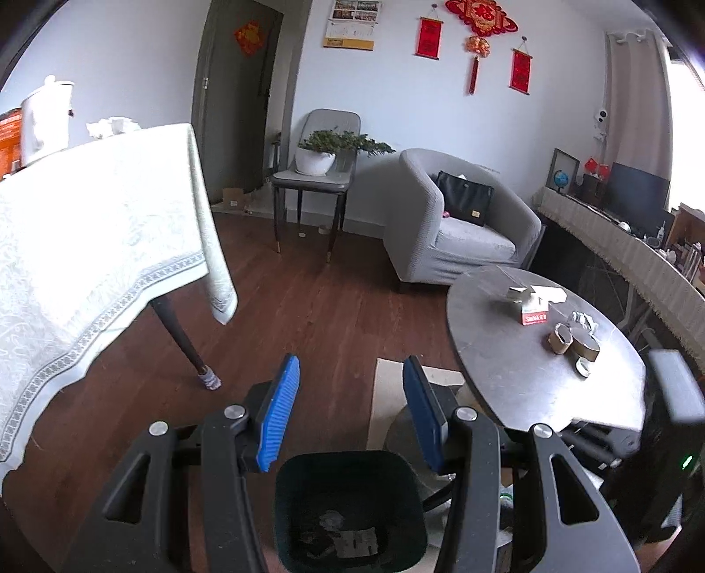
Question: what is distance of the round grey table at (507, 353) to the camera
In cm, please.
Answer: 28.6 centimeters

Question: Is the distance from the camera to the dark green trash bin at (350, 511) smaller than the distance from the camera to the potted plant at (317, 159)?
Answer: yes

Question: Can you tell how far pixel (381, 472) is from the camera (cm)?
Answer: 42.4 centimeters

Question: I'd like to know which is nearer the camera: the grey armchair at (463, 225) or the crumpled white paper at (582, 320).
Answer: the crumpled white paper

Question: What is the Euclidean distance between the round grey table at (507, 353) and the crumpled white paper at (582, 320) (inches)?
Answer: 7.2 inches

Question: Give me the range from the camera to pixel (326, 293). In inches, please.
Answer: 48.3 inches

